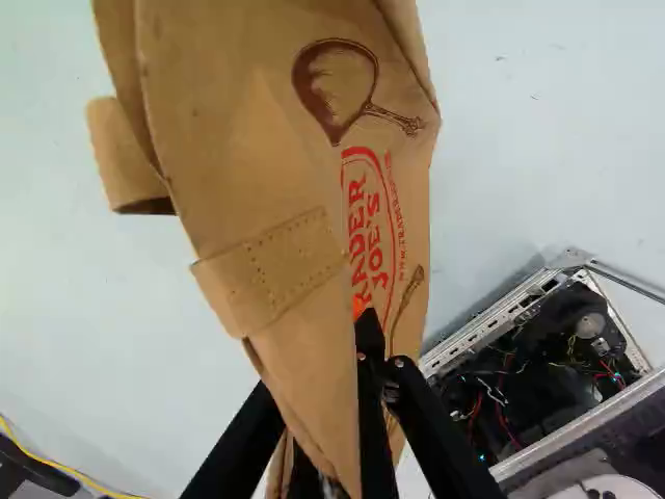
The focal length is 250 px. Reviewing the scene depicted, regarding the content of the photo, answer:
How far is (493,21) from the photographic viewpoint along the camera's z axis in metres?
0.391

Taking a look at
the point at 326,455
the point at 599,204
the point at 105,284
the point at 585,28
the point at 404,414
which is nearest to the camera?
the point at 326,455

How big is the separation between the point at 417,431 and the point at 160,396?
0.854m

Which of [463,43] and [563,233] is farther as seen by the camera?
[563,233]

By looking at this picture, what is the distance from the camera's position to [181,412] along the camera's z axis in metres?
0.706

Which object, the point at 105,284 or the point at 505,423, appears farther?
the point at 105,284

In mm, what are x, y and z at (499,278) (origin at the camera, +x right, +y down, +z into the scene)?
(354, 44, 553)

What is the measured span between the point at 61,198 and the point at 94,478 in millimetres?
1047

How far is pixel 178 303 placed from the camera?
0.578 m

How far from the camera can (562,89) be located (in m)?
0.422

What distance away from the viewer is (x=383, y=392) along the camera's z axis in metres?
0.120

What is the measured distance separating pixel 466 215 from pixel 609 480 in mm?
418

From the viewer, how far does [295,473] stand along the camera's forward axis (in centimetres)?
8.2

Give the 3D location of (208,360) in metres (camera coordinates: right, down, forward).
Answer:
(-0.343, 0.262, 0.636)

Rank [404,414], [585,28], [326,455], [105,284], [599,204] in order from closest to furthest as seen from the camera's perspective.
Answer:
[326,455], [404,414], [585,28], [599,204], [105,284]

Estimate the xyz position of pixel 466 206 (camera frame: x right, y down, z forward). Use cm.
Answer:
(25.1, -10.5, 49.8)

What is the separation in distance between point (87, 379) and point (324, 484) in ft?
3.141

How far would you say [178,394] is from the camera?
0.682 metres

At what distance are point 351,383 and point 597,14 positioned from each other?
0.684m

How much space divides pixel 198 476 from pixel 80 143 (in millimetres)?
657

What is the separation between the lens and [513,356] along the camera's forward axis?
0.491 meters

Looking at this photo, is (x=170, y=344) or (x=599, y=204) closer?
(x=599, y=204)

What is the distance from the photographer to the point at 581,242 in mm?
518
